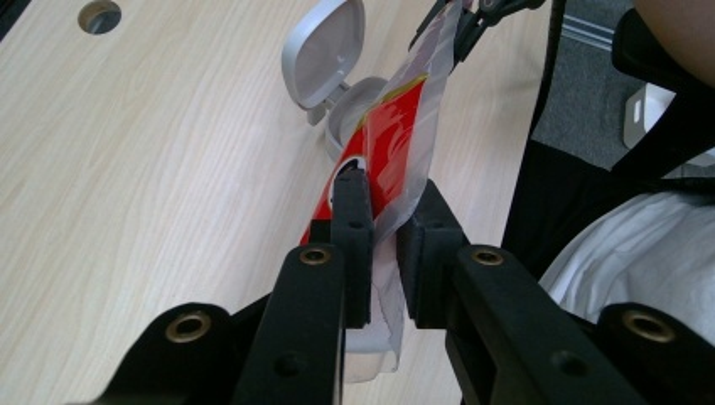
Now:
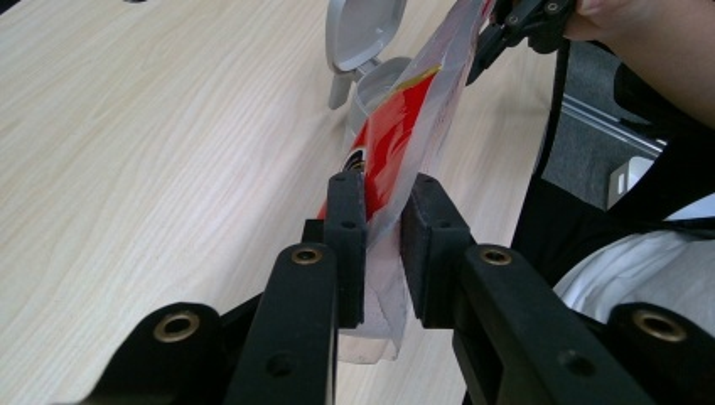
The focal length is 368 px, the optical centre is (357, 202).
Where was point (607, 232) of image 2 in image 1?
[608, 197]
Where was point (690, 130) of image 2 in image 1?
[691, 90]
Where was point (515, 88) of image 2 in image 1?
[502, 62]
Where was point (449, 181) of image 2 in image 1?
[438, 178]
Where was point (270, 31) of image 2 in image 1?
[241, 41]
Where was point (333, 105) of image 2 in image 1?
[312, 122]
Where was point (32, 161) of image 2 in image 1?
[45, 219]
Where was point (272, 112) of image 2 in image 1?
[255, 132]
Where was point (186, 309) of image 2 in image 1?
on the gripper
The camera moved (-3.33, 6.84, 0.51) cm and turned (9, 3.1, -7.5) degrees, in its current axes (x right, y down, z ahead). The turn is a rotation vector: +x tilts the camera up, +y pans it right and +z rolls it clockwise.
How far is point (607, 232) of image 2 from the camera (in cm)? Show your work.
In image 1: (608, 197)
Lens distortion: small
Corrected for the turn = (608, 197) rotated by (-9, -3.1, 7.5) degrees = (579, 285)
Parallax in y = 285 - 232 = 53 px
Pixels from centre = 285 - 202 = 83 px
Depth = (focal length * move down - pixels from centre * move ahead) / parallax = (368 * 6.84 - 83 * 0.51) / 53 = (2517.12 - 42.33) / 53 = 2474.79 / 53 = 46.7 cm
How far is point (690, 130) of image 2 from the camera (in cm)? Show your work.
In image 1: (691, 90)
Lens distortion: small
Corrected for the turn = (691, 90) rotated by (-9, -3.1, 7.5) degrees = (656, 194)
Parallax in y = 194 - 130 = 64 px
Pixels from centre = 194 - 202 = -8 px
Depth = (focal length * move down - pixels from centre * move ahead) / parallax = (368 * 6.84 - (-8) * 0.51) / 64 = (2517.12 - (-4.08)) / 64 = 2521.2 / 64 = 39.4 cm
